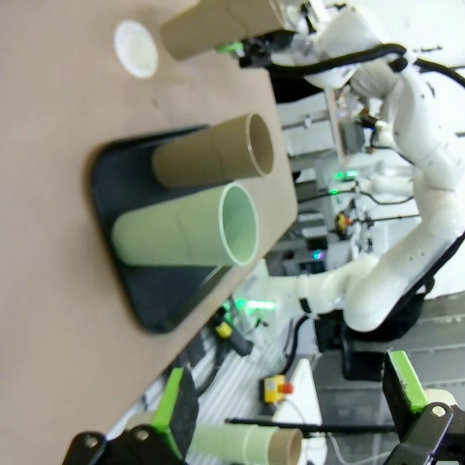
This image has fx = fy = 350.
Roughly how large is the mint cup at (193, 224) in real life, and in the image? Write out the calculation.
Real span: about 17.2 cm
Edge pixels: (114, 224), (258, 224)
Span in pixels = 258 - 114 = 144 px
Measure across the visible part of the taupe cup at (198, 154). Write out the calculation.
Real span: about 16.8 cm
Edge pixels: (152, 162), (270, 142)
Span in pixels = sqrt((270 - 152)^2 + (162 - 142)^2) = 120 px
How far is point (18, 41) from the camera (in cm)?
27.2
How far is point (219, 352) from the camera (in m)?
0.86
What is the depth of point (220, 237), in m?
0.33
